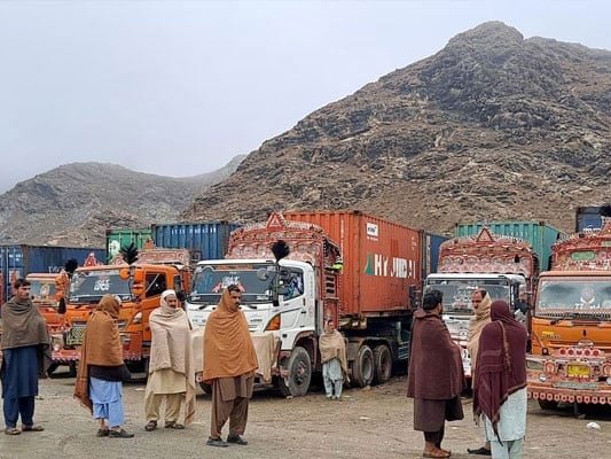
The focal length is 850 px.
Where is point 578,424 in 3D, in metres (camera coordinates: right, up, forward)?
(3.67, -2.61, 11.32)

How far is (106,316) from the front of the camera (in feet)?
28.1

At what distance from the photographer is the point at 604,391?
36.4 feet

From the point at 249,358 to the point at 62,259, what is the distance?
70.5 feet

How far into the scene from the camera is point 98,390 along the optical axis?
8534mm

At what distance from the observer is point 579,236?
13.3m

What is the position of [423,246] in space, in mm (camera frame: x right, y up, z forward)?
(2813, -396, 20115)

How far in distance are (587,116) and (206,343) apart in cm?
6622

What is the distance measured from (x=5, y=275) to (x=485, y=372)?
22.7 metres

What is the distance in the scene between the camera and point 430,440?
26.6ft

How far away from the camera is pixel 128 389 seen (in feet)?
48.8

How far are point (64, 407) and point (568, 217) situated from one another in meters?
43.5

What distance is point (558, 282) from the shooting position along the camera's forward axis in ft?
39.8

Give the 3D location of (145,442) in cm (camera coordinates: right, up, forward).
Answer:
(-161, -214, 853)

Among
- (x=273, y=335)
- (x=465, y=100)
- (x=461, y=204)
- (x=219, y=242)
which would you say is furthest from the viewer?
(x=465, y=100)

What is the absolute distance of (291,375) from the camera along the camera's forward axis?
44.3 feet

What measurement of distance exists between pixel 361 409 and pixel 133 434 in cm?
478

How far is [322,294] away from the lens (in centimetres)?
1428

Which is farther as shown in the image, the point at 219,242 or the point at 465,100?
the point at 465,100

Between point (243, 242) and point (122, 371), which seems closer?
point (122, 371)

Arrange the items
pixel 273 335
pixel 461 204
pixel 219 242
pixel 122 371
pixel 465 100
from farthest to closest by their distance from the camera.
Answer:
pixel 465 100 → pixel 461 204 → pixel 219 242 → pixel 273 335 → pixel 122 371

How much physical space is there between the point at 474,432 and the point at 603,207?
5867mm

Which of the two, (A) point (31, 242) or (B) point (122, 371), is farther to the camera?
(A) point (31, 242)
